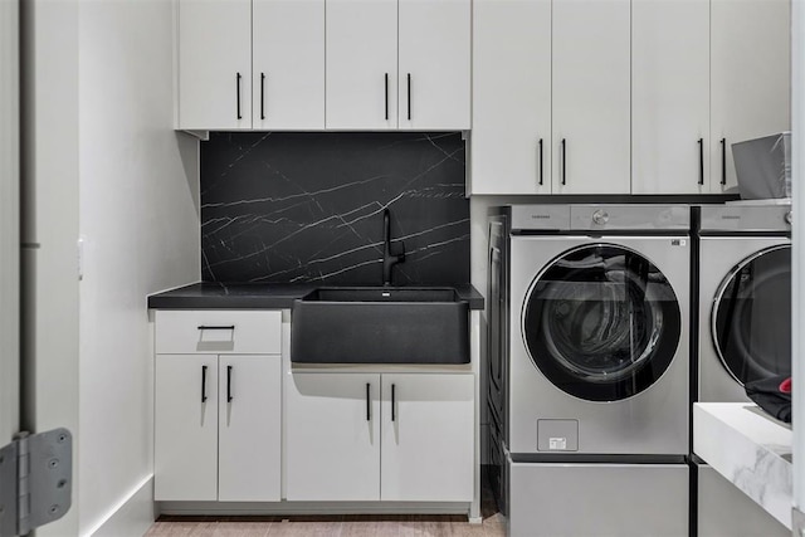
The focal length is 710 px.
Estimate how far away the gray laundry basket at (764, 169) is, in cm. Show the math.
Opposite edges: (761, 137), (761, 199)
Actual size ≈ 23.5 cm
Size in pixels = 199 − 137 = 62 px
Depth = focal length × actual size / size in pixels = 710 × 23.5 / 62 = 269.1 cm
